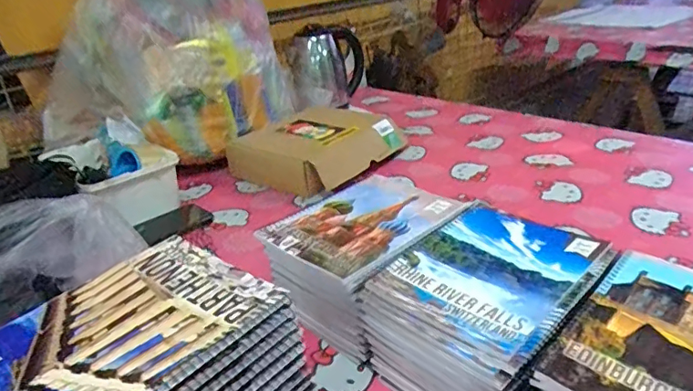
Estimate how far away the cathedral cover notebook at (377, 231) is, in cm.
59.4
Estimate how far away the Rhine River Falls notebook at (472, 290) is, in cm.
49.5
